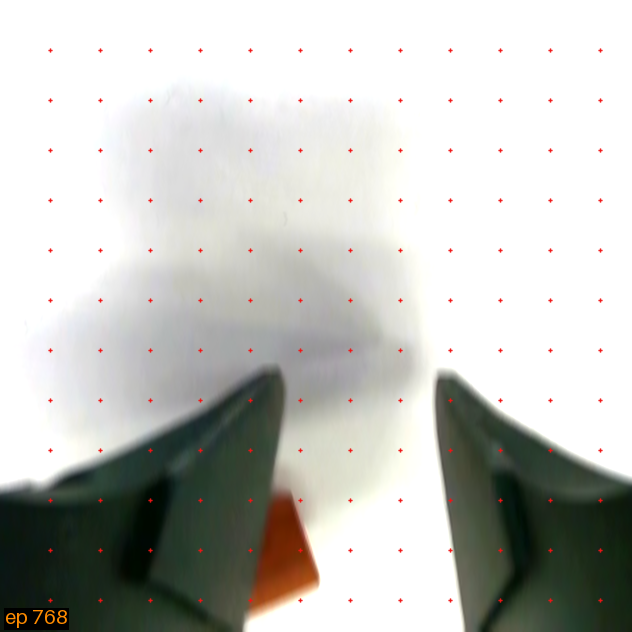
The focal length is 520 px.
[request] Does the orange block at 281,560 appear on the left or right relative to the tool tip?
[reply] Left.
